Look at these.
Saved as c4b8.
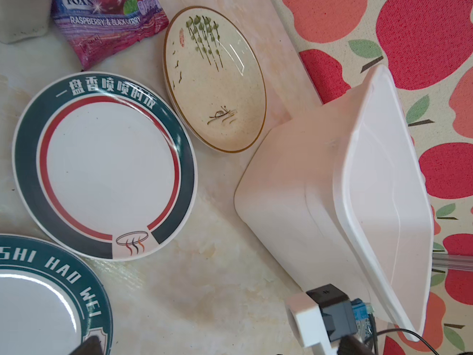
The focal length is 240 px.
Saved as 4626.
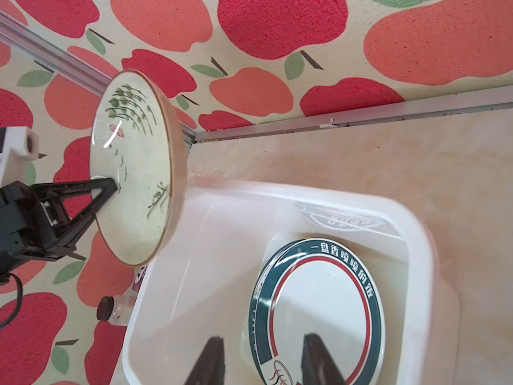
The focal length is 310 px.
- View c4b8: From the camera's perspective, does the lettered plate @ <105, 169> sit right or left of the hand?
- Left
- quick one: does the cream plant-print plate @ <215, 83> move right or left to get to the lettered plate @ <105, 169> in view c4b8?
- Left
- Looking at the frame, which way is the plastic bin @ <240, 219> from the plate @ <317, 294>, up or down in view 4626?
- Up
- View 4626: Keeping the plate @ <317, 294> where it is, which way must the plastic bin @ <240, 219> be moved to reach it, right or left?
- Right
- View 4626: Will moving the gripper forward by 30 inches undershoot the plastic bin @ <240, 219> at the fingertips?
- No
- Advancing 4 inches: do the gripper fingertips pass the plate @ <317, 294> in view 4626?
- No
